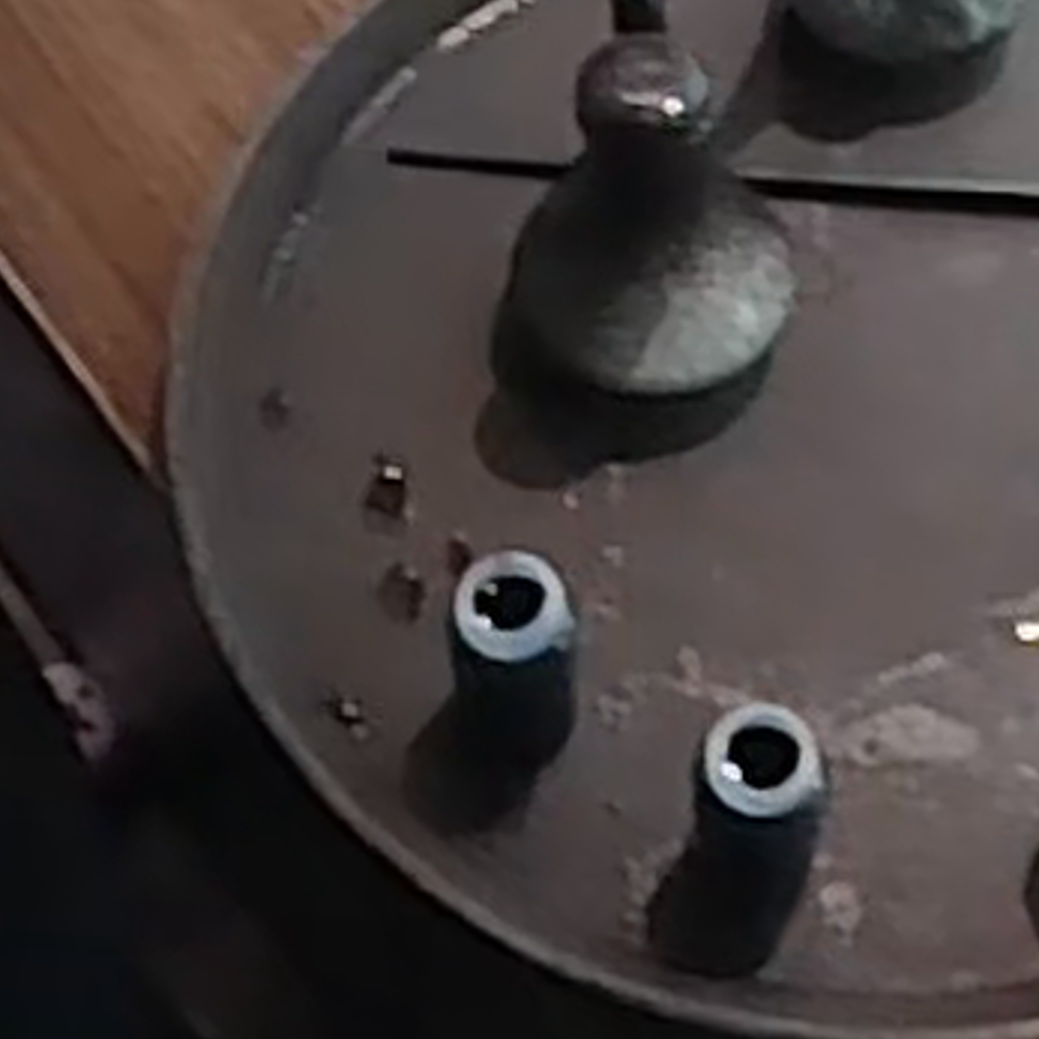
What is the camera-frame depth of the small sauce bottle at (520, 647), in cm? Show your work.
Opposite edges: (514, 551), (514, 770)
Actual size across the line of sight ≈ 4.9 cm
Apparent size = 770 − 551 = 219 px
Focal length ≈ 2310 px
Depth = focal length × actual size ÷ apparent size = 2310 × 4.9 ÷ 219 = 51.7 cm
